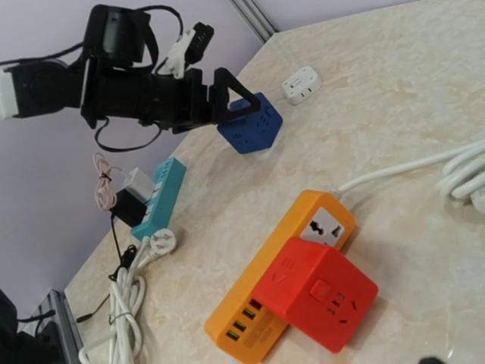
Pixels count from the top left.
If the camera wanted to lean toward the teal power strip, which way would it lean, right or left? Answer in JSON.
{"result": "left"}

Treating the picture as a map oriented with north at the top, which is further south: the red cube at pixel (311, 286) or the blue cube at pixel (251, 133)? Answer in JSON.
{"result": "the red cube"}

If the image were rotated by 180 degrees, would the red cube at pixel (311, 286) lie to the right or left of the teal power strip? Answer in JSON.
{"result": "left"}

